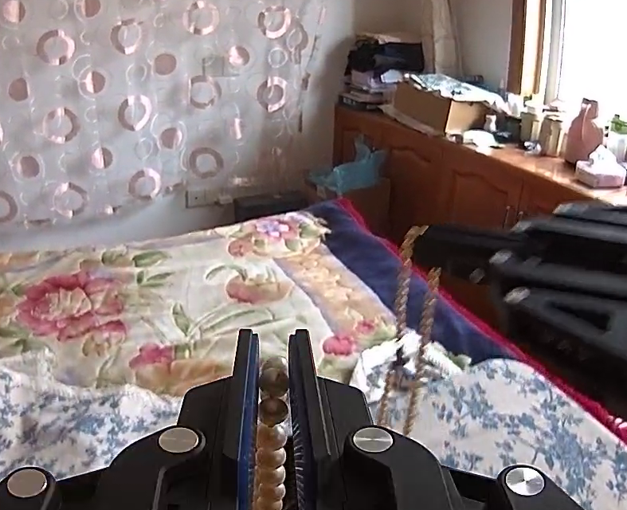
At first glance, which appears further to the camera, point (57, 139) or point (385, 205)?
point (385, 205)

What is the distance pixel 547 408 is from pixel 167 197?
6.298ft

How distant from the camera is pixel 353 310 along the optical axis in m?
1.162

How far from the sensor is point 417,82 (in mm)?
1868

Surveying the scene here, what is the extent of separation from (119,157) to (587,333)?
205.1 cm

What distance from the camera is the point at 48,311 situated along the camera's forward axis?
1044 mm

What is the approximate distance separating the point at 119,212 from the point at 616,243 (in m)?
2.095

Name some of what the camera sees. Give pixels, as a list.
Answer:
- necklace (271, 466)

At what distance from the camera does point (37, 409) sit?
73.7 cm

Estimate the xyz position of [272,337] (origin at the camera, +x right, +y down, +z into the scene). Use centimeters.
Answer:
(-8.6, 17.8, 104.4)

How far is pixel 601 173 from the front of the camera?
51.35 inches

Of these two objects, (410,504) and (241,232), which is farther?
(241,232)

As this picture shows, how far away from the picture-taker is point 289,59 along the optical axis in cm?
208.1

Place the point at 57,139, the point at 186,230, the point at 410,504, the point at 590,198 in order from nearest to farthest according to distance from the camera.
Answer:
the point at 410,504 < the point at 590,198 < the point at 57,139 < the point at 186,230

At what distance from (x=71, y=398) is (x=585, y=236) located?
0.856 metres

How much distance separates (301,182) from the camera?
2.340 meters

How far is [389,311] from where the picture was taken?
1.164 metres

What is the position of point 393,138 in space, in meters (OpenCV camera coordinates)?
(0.343, -0.487, 2.008)
